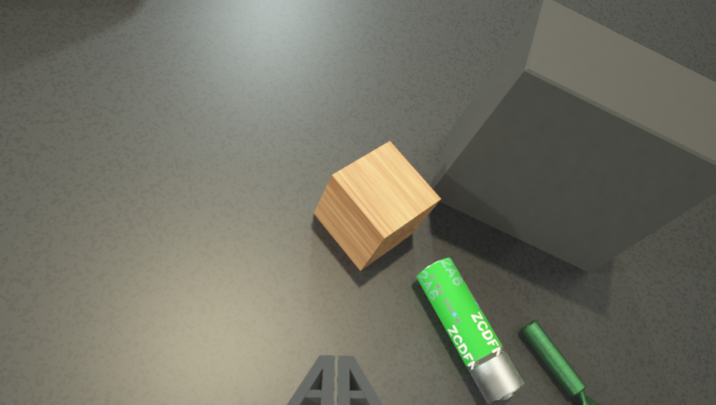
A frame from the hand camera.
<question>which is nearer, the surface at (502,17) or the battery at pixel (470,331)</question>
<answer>The battery at pixel (470,331).</answer>
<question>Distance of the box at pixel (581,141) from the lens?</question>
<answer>194 mm.</answer>
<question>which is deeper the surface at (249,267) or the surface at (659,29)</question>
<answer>The surface at (659,29).</answer>
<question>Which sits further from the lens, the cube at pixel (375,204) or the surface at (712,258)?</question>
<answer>The surface at (712,258).</answer>
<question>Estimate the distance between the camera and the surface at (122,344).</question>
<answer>185 mm.</answer>
